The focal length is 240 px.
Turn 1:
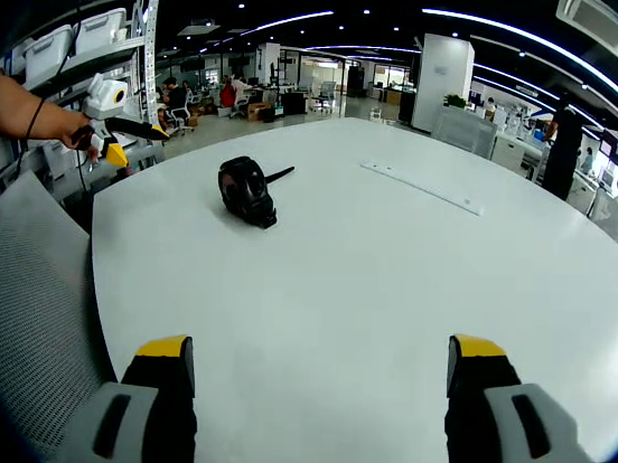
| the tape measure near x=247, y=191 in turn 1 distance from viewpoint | 309 mm |
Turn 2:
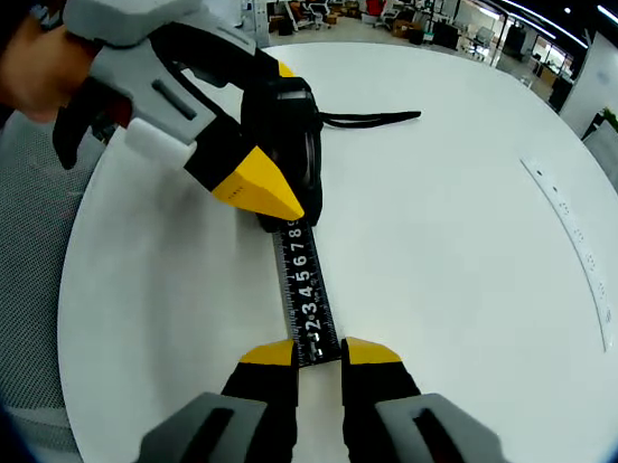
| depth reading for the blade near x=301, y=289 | 131 mm |
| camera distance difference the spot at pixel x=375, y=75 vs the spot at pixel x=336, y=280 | 158 mm |
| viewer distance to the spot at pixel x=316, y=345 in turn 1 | 195 mm |
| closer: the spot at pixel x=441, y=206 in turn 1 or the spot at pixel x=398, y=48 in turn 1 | The spot at pixel x=441, y=206 in turn 1 |
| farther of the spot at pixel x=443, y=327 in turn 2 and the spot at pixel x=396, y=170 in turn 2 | The spot at pixel x=396, y=170 in turn 2 |
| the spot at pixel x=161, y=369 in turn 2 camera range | 113 mm |
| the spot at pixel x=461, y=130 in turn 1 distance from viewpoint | 1231 mm |
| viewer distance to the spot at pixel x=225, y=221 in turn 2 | 168 mm |
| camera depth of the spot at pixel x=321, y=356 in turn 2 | 110 mm |
